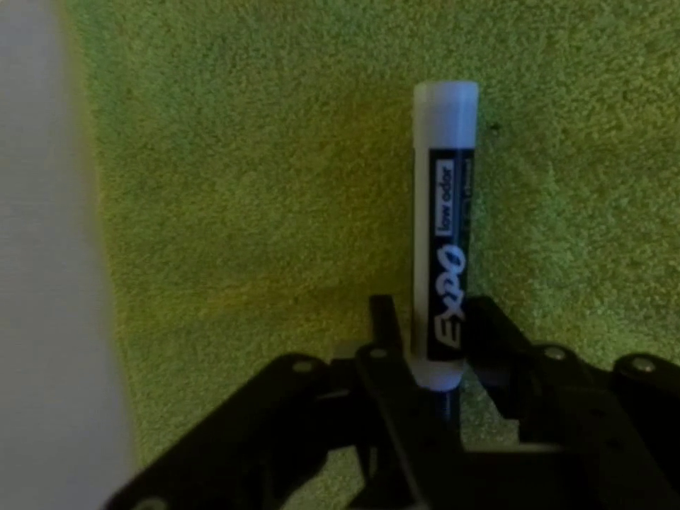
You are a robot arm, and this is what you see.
Q1. Which is the more faraway one, the marker at (445,206) or the surface at (149,139)?
A1. the surface at (149,139)

Q2. What's the range from the camera to the surface at (311,235)?
A2. 18.5 cm

Q3. Are the camera and the surface at (338,459) separated by more than 10 cm?
A3. yes

Q4. Work out whether the surface at (230,353) or the surface at (584,129) is the more distant one.
A4. the surface at (230,353)

Q5. How far from the marker at (445,206) is the surface at (584,129)?
A5. 4.6 cm

Q6. I want to know how far the surface at (27,240) is from the camera.
A6. 23.0 cm

Q7. what is distance of the surface at (605,146) to the camera
A7. 15.0 cm

